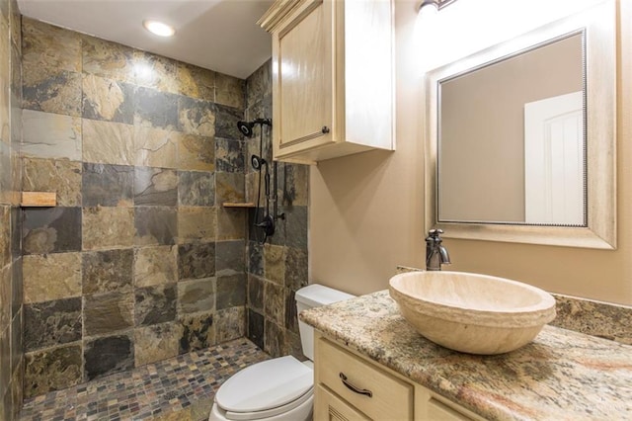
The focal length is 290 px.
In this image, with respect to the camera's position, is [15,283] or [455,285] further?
[15,283]

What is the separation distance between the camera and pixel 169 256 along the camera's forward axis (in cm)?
228

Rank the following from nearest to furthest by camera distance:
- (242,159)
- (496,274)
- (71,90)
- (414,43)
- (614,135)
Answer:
(614,135) < (496,274) < (414,43) < (71,90) < (242,159)

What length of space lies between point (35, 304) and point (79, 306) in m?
0.22

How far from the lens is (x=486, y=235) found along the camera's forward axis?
1.04m

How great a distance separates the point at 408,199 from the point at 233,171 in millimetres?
1783

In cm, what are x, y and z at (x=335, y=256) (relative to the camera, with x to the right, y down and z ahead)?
(11, 27, 171)

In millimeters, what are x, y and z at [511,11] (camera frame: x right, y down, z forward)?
(667, -681, 987)

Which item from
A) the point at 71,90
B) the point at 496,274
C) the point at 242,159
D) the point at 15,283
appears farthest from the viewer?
the point at 242,159

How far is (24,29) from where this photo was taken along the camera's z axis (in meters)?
1.80

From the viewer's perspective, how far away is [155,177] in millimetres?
2223

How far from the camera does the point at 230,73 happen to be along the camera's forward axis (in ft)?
8.38

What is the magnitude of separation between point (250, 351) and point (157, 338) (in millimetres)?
723

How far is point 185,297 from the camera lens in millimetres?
2355

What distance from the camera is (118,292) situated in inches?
81.7

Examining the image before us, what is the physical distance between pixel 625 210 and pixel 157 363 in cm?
276

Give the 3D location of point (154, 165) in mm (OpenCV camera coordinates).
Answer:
(-1241, -345, 2219)

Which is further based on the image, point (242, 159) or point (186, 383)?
point (242, 159)

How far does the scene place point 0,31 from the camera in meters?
1.33

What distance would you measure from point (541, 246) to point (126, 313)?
8.19ft

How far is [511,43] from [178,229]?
2339 mm

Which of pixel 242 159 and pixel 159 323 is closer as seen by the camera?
pixel 159 323

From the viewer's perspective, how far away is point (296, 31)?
1.38m
